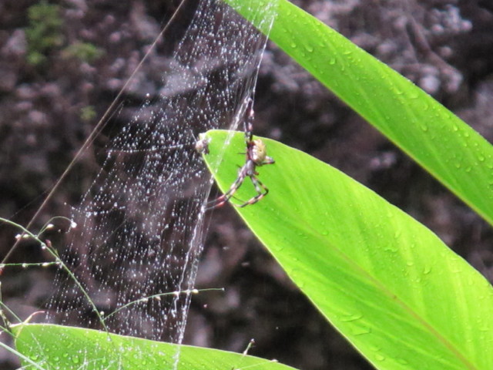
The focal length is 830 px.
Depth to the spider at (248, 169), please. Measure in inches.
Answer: 15.4in
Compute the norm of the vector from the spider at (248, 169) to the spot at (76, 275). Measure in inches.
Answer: 7.5in
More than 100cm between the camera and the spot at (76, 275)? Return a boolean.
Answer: false
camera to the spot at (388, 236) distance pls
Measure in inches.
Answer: 15.4in
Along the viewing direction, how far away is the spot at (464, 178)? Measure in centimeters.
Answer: 42.4cm
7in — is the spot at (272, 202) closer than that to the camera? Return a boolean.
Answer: false
